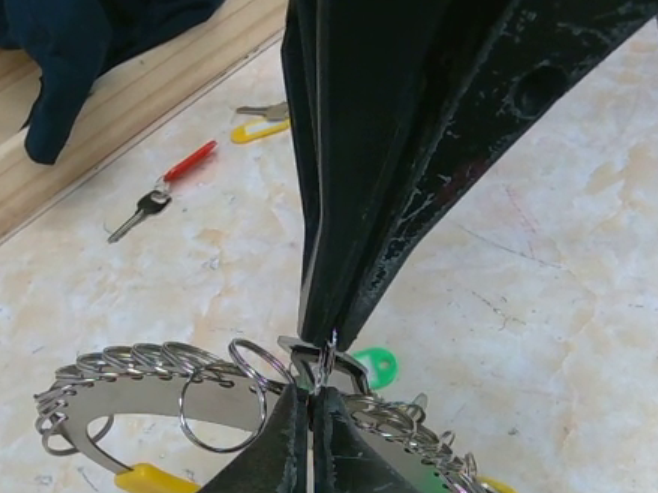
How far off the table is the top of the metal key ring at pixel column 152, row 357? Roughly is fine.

Its top is 5 inches up.

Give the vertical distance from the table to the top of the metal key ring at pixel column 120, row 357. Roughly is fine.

Its top is 5 inches up.

